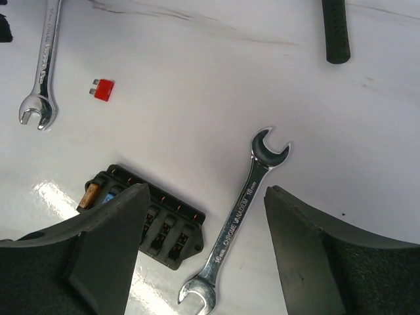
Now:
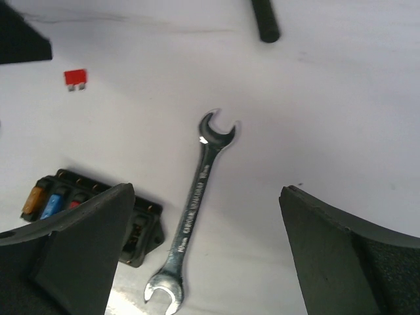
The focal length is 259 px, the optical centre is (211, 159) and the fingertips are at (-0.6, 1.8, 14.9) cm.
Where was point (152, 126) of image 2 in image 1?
[206, 135]
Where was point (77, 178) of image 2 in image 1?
[129, 177]
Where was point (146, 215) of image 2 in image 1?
[192, 224]
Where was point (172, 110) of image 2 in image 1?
[227, 121]
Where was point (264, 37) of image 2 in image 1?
[331, 57]
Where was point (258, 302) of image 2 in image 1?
out of view
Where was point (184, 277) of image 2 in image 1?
[218, 286]
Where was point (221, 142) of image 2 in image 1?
[272, 161]
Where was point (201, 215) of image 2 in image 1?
[241, 230]
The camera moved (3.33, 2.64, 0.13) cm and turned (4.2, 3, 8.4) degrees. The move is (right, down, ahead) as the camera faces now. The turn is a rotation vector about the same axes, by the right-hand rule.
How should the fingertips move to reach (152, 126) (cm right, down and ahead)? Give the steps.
Same point in image 1: (206, 135)
Lens distortion: small
With the camera's turn undone = (206, 135) rotated by (-4.2, -3, -8.4) degrees = (190, 156)
Shift in x = 190 - 152 = 38 px
Pixels from centre = 190 - 211 = -21 px
Depth = (focal length × move right - pixels from centre × move ahead) / shift = (259 × 3.33 - (-21) × 0.13) / 38 = (862.47 - (-2.73)) / 38 = 865.2 / 38 = 22.8 cm
Right of the camera = (x - centre x) × depth / focal length = (152 - 211) × 22.8 / 259 = -5.2 cm
Down from the camera = (y - centre y) × depth / focal length = (126 - 159) × 22.8 / 259 = -2.9 cm
Offset = (right, down, depth) - fingertips = (-5.2, -2.9, 22.8) - (-0.6, 1.8, 14.9) = (-4.6, -4.7, 7.9) cm
Would the fingertips close on that exact spot? no
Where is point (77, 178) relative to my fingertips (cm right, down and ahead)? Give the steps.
Same point in image 1: (129, 177)
Lens distortion: small
With the camera's turn undone = (129, 177) rotated by (-4.2, -3, -8.4) degrees = (118, 210)
Shift in x = 118 - 77 = 41 px
Pixels from centre = 118 - 211 = -93 px
Depth = (focal length × move right - pixels from centre × move ahead) / shift = (259 × 3.33 - (-93) × 0.13) / 41 = (862.47 - (-12.09)) / 41 = 874.56 / 41 = 21.3 cm
Right of the camera ≈ -11.2 cm
Down from the camera ≈ 1.6 cm
Offset = (right, down, depth) - fingertips = (-11.2, 1.6, 21.3) - (-0.6, 1.8, 14.9) = (-10.6, -0.2, 6.4) cm
Would the fingertips close on that exact spot? no
